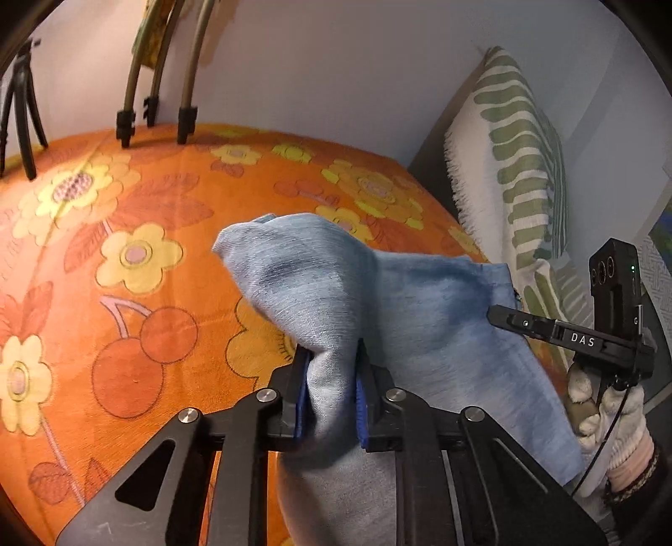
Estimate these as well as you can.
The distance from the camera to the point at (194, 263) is seventeen centimetres.
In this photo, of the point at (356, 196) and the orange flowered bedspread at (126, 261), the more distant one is the point at (356, 196).
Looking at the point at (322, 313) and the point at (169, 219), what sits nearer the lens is the point at (322, 313).
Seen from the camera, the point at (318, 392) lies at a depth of nine centimetres.
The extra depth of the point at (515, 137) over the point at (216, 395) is twenty-four centimetres.
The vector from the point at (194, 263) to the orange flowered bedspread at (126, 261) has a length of six centimetres.
